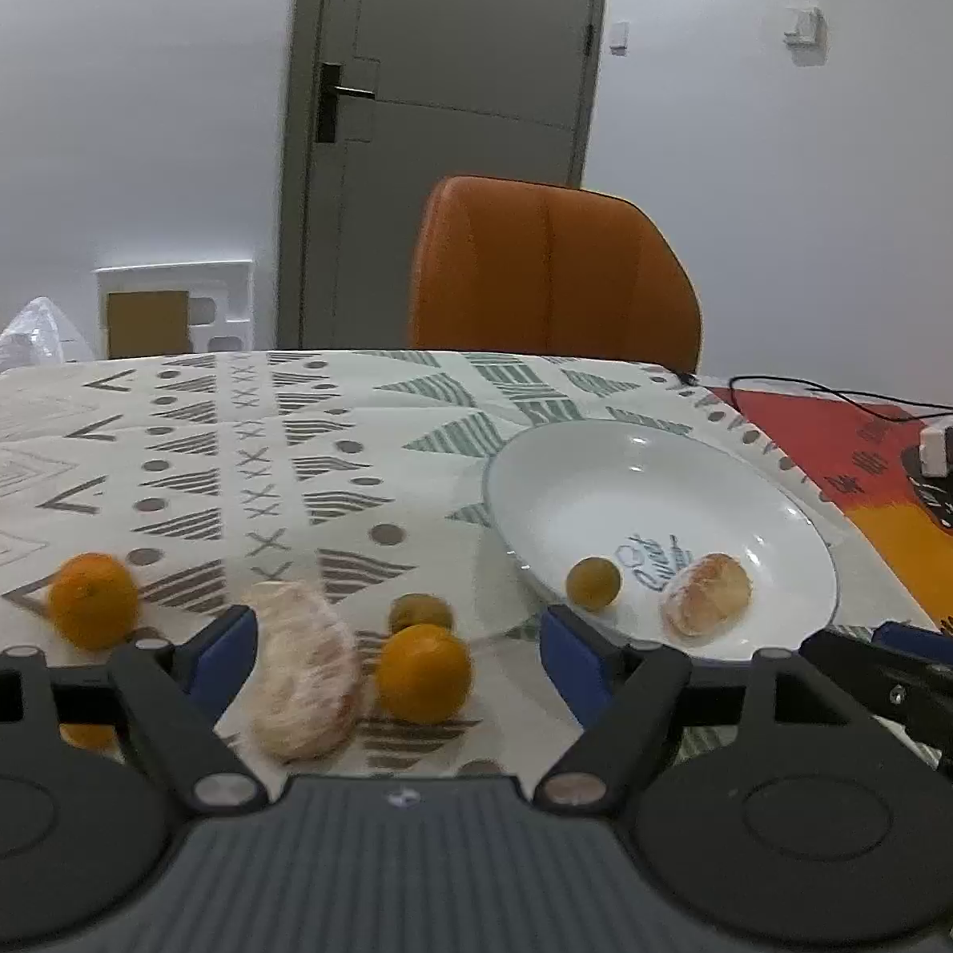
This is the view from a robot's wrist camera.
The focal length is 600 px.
the orange at (422, 674) physical width	0.036 m
